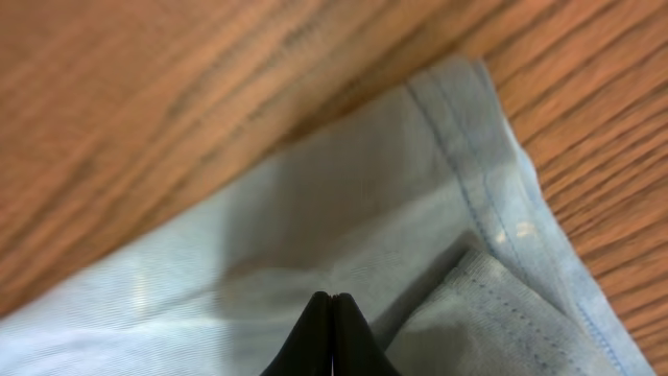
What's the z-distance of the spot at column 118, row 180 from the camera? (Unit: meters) 0.117 m
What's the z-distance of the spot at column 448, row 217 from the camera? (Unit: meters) 0.113 m
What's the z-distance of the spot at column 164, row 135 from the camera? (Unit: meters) 0.113 m
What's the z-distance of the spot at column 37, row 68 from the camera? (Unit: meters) 0.109 m
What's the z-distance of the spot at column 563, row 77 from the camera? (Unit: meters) 0.105 m
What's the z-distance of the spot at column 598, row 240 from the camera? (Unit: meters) 0.116 m
